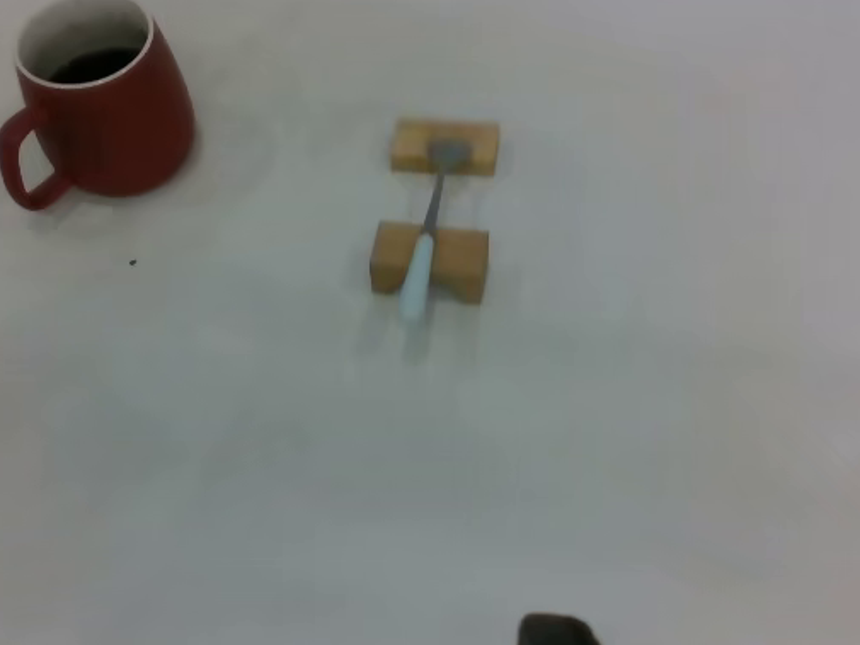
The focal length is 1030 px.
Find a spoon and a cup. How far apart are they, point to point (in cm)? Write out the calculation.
Spoon: pixel (423, 239), depth ≈ 54.6 cm
Cup: pixel (101, 104), depth ≈ 56.2 cm
Difference in the image plane ≈ 18.8 cm
Depth difference = 56.2 - 54.6 = 1.6 cm
Straight-line distance = √(difference in the image plane² + depth difference²) = √(18.8² + 1.6²) = 18.9 cm
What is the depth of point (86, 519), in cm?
51.7
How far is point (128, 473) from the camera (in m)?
0.527
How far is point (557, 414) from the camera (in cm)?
52.2
